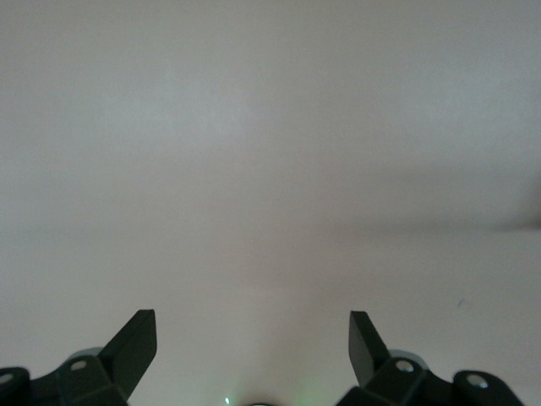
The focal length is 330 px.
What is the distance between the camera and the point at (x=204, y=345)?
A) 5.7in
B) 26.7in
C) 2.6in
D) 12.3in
B
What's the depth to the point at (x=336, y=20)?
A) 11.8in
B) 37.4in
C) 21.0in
C
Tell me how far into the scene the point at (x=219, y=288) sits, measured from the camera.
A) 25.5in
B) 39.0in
A
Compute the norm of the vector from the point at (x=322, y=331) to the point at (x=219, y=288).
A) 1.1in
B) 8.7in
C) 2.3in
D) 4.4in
B
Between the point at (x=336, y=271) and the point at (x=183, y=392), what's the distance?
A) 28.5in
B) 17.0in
B
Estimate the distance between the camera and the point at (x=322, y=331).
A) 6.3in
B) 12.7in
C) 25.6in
C
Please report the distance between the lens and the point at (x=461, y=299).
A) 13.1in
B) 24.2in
B
